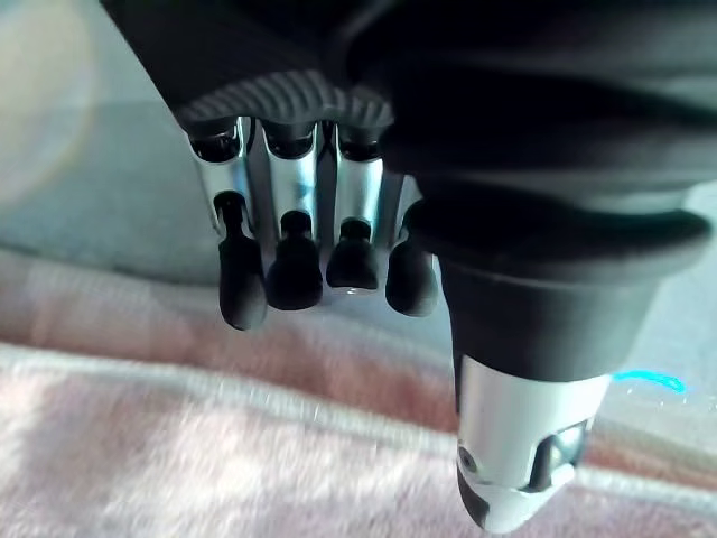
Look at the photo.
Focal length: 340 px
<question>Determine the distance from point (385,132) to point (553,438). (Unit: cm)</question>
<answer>Straight line: 6.1 centimetres.</answer>
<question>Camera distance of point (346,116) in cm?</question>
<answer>It's about 6.9 centimetres away.</answer>
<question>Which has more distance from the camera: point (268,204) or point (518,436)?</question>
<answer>Point (268,204), it's more distant.</answer>
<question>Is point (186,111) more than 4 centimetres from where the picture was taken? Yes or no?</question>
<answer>yes</answer>
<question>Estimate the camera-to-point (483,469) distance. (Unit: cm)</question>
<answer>It's roughly 7.0 centimetres from the lens.</answer>
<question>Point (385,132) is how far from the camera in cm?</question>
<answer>About 5.6 centimetres.</answer>
